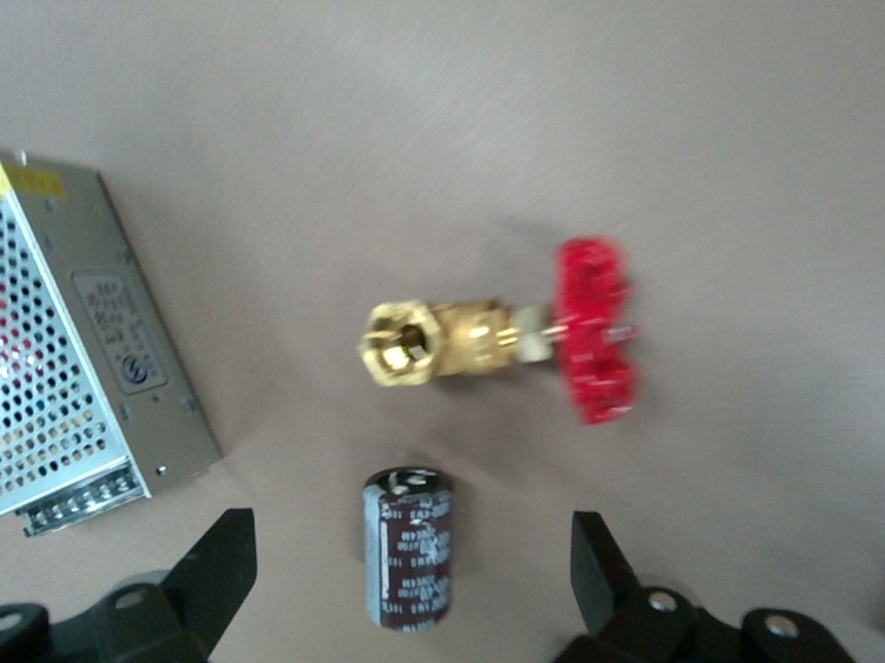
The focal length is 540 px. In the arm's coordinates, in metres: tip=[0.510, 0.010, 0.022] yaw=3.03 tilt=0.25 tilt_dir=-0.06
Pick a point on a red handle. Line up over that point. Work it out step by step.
Red handle: pixel (592, 332)
Spot straight below the gripper: (423, 524)
Offset right in the picture ≈ 0.052 m
Offset up in the picture ≈ 0.065 m
Picture right, in the arm's axes = (cos(yaw), sin(yaw)) = (cos(3.03), sin(3.03)) = (-0.994, 0.111)
Picture up, in the arm's axes = (-sin(yaw), cos(yaw)) = (-0.111, -0.994)
Move = offset right × picture right + offset up × picture up = 0.052 × (-0.994, 0.111) + 0.065 × (-0.111, -0.994) = (-0.059, -0.059) m
Goal = tip + move = (0.510, 0.010) + (-0.059, -0.059) = (0.451, -0.049) m
Length of the move = √((-0.059)² + (-0.059)²) = 0.083 m
Lined up already (within 0.02 m)? 0.083 ≥ 0.02, so no
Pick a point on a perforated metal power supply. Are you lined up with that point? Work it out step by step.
Perforated metal power supply: pixel (76, 373)
Spot straight below the gripper: (423, 524)
Offset right in the picture ≈ -0.118 m
Offset up in the picture ≈ 0.050 m
Picture right, in the arm's axes = (cos(yaw), sin(yaw)) = (cos(3.03), sin(3.03)) = (-0.994, 0.111)
Picture up, in the arm's axes = (-sin(yaw), cos(yaw)) = (-0.111, -0.994)
Move = offset right × picture right + offset up × picture up = -0.118 × (-0.994, 0.111) + 0.050 × (-0.111, -0.994) = (0.112, -0.063) m
Goal = tip + move = (0.510, 0.010) + (0.112, -0.063) = (0.622, -0.053) m
Length of the move = √(0.112² + (-0.063)²) = 0.129 m
Lined up (within 0.02 m)? 0.129 ≥ 0.02, so no
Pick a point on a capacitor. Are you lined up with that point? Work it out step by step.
Capacitor: pixel (410, 569)
Spot straight below the gripper: (423, 524)
Offset right in the picture ≈ -0.004 m
Offset up in the picture ≈ -0.015 m
Picture right, in the arm's axes = (cos(yaw), sin(yaw)) = (cos(3.03), sin(3.03)) = (-0.994, 0.111)
Picture up, in the arm's axes = (-sin(yaw), cos(yaw)) = (-0.111, -0.994)
Move = offset right × picture right + offset up × picture up = -0.004 × (-0.994, 0.111) + (-0.015) × (-0.111, -0.994) = (0.006, 0.014) m
Goal = tip + move = (0.510, 0.010) + (0.006, 0.014) = (0.516, 0.024) m
Length of the move = √(0.006² + 0.014²) = 0.015 m
Lined up (within 0.02 m)? 0.015 < 0.02, so yes
